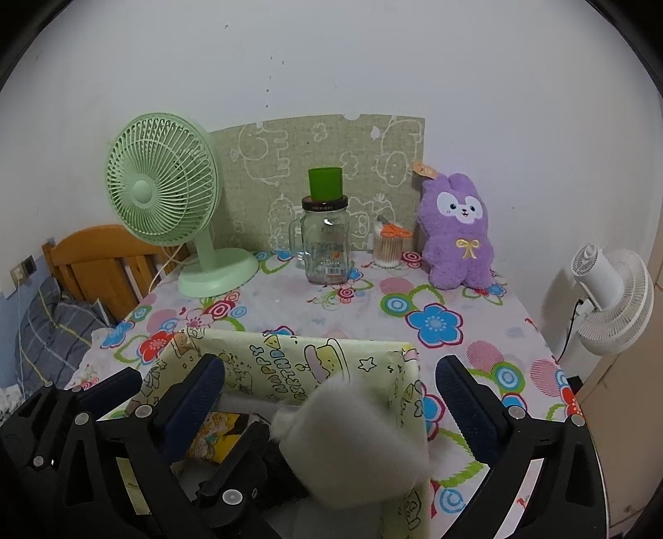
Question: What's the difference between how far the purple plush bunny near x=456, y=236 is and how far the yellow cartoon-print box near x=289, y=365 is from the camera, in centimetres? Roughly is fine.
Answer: 18 cm

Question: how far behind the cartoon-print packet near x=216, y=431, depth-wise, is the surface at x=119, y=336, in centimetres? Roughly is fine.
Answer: 16 cm

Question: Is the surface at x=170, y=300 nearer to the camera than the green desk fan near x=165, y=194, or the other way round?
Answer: the green desk fan near x=165, y=194

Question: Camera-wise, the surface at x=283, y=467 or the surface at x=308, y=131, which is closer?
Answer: the surface at x=283, y=467

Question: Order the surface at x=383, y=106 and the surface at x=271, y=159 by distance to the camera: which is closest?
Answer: the surface at x=383, y=106

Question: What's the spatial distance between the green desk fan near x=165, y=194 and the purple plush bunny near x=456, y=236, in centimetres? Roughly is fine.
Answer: 44 cm

